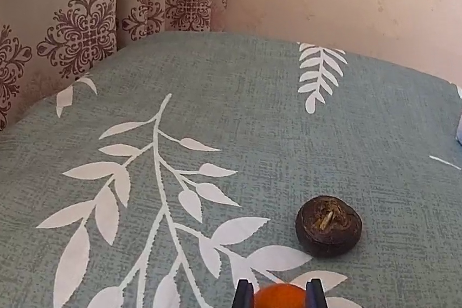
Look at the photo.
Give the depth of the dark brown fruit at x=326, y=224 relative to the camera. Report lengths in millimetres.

Around 189 mm.

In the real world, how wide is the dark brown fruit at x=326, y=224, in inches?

I'd say 1.6 in.

